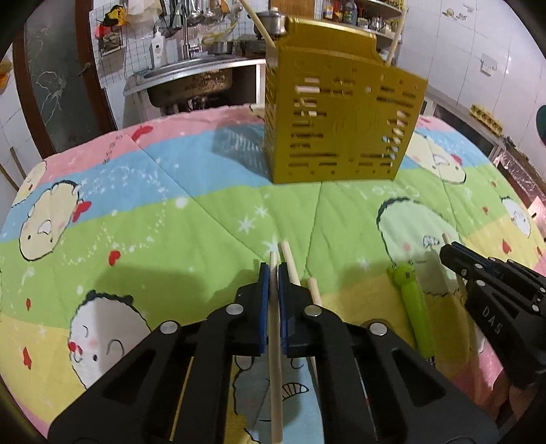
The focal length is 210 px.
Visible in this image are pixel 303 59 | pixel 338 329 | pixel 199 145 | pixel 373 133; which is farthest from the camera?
pixel 199 145

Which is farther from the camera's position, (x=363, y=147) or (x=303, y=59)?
(x=363, y=147)

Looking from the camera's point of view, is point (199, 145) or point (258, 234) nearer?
point (258, 234)

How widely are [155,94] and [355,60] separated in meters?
0.987

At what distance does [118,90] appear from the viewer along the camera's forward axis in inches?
34.79

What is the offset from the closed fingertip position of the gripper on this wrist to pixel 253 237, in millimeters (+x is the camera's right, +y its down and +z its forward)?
(-15, -19, 34)

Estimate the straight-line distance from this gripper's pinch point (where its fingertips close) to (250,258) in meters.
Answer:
0.028

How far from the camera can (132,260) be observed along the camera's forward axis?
143 millimetres

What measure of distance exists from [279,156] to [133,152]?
20.9 centimetres

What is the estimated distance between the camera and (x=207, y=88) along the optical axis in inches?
33.03

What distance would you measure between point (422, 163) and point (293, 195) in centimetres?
21.2

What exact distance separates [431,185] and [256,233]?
23.1 cm

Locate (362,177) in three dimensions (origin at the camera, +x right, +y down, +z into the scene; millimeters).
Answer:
(99, -45, 217)

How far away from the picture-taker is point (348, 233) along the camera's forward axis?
167mm

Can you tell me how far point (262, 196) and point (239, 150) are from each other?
0.079 metres

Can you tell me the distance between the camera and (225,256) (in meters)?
0.153

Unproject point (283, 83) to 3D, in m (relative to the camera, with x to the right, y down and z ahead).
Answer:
(0.008, -0.099, 0.134)

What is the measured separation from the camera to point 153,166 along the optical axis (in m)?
0.216

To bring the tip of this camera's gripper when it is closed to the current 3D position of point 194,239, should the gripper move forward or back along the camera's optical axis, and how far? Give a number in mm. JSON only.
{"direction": "forward", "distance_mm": 29}

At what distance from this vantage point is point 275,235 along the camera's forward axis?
16.5cm

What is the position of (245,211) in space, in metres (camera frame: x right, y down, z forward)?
(-0.023, -0.005, 0.180)

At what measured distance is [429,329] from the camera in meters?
0.102

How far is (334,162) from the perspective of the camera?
0.197 m

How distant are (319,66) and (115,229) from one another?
0.224 meters

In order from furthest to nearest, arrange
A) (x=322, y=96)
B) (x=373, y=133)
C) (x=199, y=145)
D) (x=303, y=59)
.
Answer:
(x=199, y=145)
(x=373, y=133)
(x=322, y=96)
(x=303, y=59)

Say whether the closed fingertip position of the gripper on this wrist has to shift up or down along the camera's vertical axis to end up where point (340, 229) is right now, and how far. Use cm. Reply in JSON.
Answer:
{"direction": "up", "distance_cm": 2.5}

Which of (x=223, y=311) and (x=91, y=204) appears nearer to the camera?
(x=223, y=311)
